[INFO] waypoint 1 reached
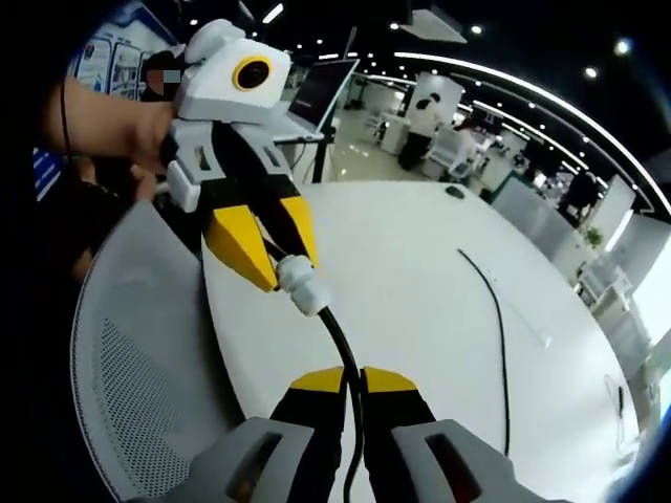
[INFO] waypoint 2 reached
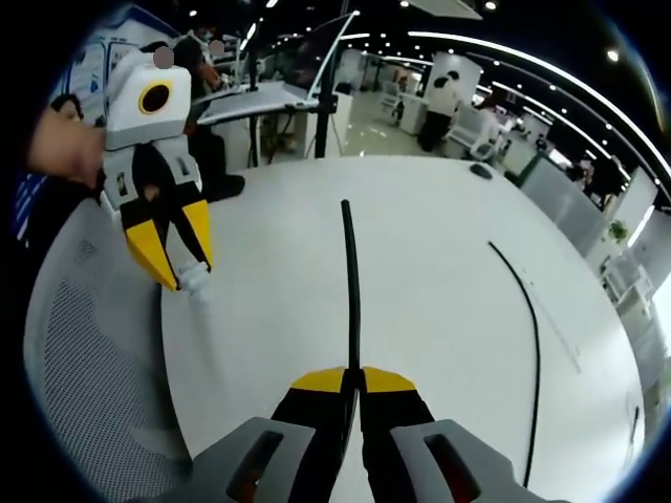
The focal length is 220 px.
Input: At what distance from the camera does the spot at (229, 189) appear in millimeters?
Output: 360mm
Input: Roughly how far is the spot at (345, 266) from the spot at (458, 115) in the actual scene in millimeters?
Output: 2974mm
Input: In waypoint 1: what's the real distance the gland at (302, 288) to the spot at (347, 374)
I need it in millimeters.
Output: 49mm
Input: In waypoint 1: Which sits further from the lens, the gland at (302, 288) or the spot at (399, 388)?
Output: The gland at (302, 288)
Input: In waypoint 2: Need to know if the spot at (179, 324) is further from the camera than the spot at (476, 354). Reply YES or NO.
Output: NO
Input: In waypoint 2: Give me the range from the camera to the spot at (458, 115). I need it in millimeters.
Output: 2118mm
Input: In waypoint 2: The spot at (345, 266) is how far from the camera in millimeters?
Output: 299mm
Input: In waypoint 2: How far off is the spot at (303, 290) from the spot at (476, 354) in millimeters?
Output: 239mm
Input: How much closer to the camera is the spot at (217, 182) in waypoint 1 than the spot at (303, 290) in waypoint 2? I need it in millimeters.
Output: 165mm
